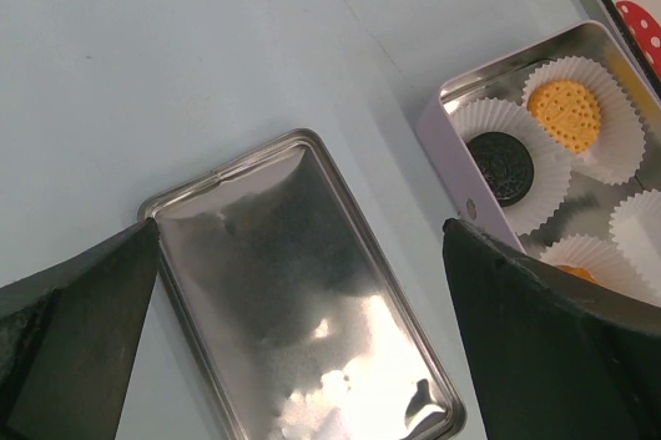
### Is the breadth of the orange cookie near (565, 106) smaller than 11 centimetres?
yes

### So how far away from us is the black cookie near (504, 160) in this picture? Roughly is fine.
approximately 29 centimetres

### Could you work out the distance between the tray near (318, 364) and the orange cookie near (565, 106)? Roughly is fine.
approximately 21 centimetres

